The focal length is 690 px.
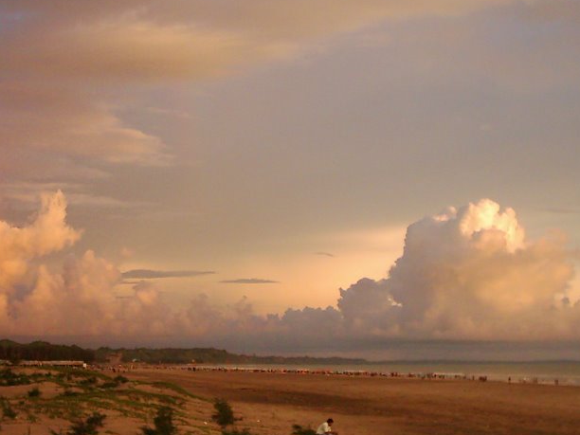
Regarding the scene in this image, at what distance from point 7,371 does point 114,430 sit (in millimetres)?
32573

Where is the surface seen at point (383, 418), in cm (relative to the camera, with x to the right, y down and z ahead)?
(527, 1136, 3912)

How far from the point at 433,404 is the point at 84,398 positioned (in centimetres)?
2659

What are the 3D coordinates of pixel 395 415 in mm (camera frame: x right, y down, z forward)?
(6215, 11675, 40778)

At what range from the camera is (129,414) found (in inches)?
1125

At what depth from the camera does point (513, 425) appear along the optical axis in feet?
113

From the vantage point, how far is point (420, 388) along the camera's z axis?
233 ft

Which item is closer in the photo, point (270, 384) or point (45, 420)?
point (45, 420)

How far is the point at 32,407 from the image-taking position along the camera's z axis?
2644 centimetres

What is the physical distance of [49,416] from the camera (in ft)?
82.3

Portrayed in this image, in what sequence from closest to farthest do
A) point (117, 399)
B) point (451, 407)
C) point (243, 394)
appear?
point (117, 399) < point (451, 407) < point (243, 394)

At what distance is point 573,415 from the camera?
3982 centimetres

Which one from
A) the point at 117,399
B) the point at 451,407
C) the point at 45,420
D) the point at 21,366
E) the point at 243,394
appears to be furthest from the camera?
the point at 21,366

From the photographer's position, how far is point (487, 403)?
160 feet

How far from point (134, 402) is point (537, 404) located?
28.8 m

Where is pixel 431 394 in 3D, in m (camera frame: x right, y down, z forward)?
(12.17, 15.26, 59.54)

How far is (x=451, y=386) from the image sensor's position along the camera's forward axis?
73921mm

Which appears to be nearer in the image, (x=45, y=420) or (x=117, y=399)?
(x=45, y=420)

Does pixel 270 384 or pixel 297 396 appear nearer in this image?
pixel 297 396

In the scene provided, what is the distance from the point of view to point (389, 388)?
236 feet

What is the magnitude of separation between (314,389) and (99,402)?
4006cm

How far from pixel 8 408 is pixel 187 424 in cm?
705

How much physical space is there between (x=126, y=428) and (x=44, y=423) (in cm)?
284
